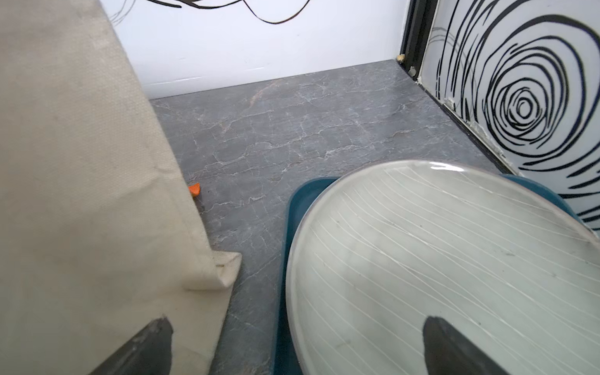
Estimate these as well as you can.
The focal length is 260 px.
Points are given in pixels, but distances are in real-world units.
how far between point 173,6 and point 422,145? 0.379 metres
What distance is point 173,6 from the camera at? 0.364 metres
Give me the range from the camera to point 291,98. 0.372 metres
